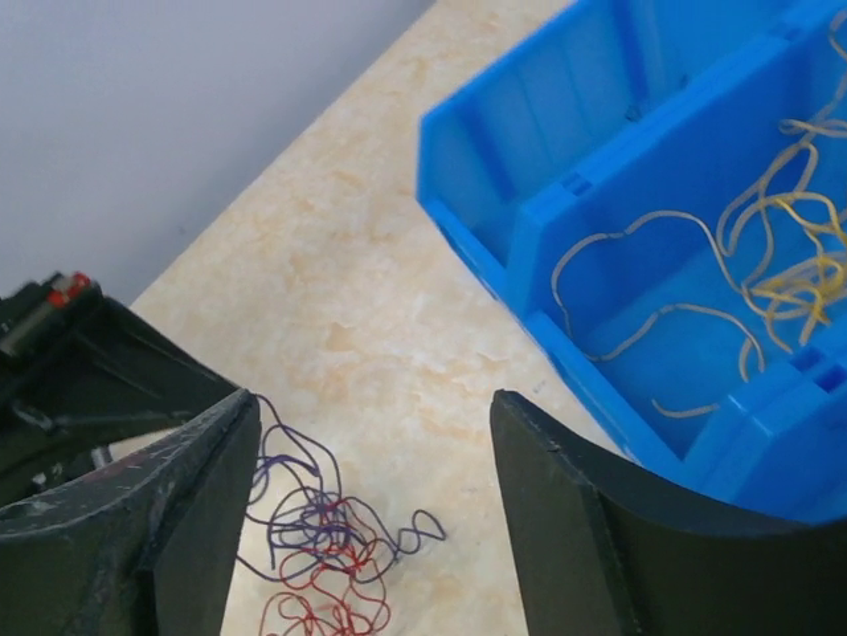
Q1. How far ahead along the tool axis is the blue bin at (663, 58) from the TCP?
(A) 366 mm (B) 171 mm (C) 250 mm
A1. A

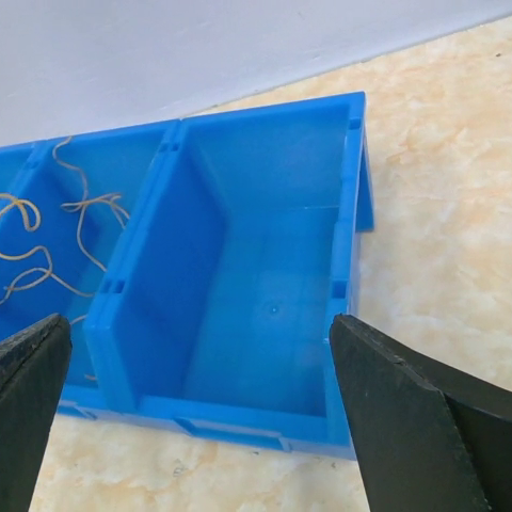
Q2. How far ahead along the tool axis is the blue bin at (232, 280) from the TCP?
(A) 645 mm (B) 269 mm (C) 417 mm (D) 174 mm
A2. D

